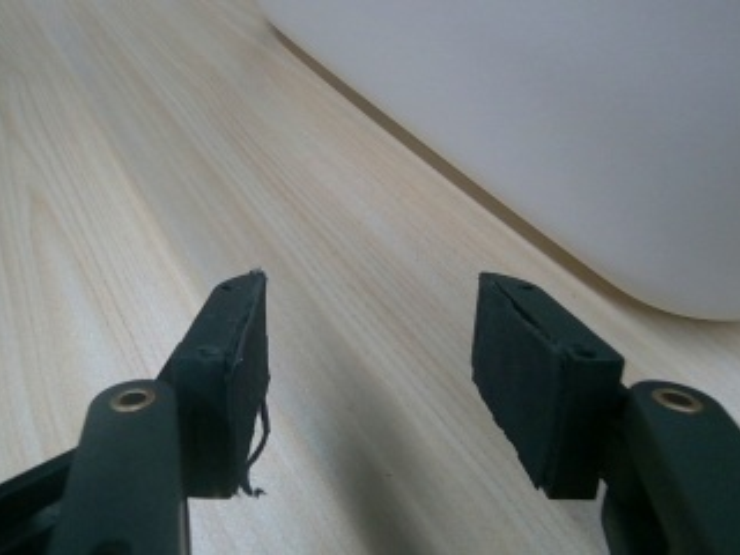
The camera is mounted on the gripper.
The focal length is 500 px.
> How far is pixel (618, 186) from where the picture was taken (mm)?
Somewhere near 116 mm.
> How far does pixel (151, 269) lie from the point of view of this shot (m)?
Approximately 0.168 m.
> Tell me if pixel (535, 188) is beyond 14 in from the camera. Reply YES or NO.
NO
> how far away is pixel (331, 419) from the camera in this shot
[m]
Roughly 0.135 m from the viewpoint.
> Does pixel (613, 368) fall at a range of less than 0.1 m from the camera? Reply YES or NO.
YES
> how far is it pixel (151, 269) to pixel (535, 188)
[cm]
roughly 12.5 cm
